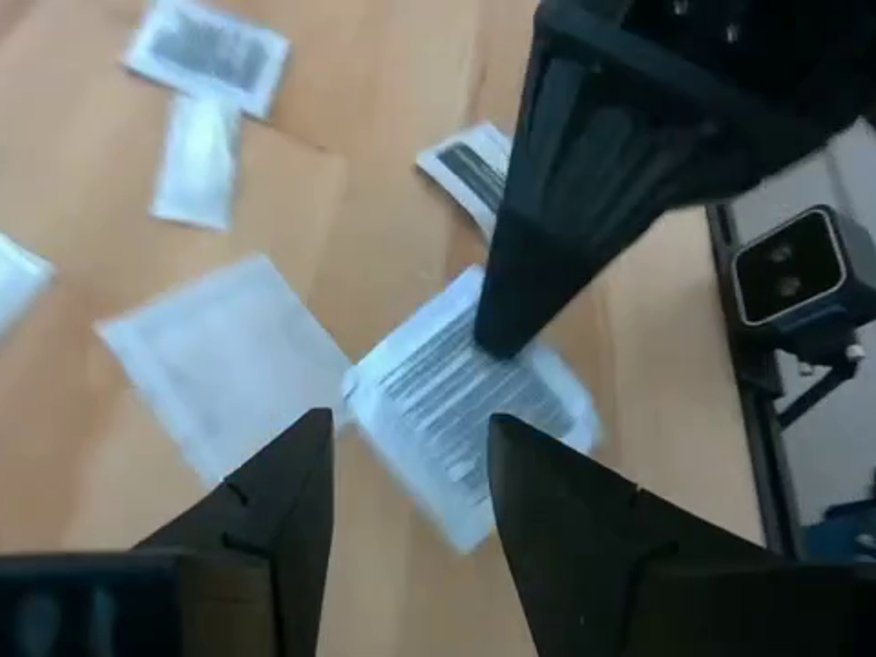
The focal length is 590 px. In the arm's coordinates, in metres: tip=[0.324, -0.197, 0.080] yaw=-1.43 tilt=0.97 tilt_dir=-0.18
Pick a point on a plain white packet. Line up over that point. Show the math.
Plain white packet: pixel (221, 367)
Where the gripper would land: (295, 521)
Error right in the image ≈ -0.025 m
Error up in the image ≈ 0.043 m
Image right, in the arm's axes = (cos(yaw), sin(yaw)) = (cos(-1.43), sin(-1.43)) = (0.140, -0.990)
Image up, in the arm's axes = (-sin(yaw), cos(yaw)) = (0.990, 0.140)
Move = error right * image right + error up * image up = -0.025 * (0.140, -0.990) + 0.043 * (0.990, 0.140) = (0.039, 0.031) m
New position = tip + move = (0.324, -0.197) + (0.039, 0.031) = (0.363, -0.166) m
Distance to move = sqrt(0.039^2 + 0.031^2) = 0.050 m
Lined up before moving (within 0.02 m)? 0.050 >= 0.02, so no
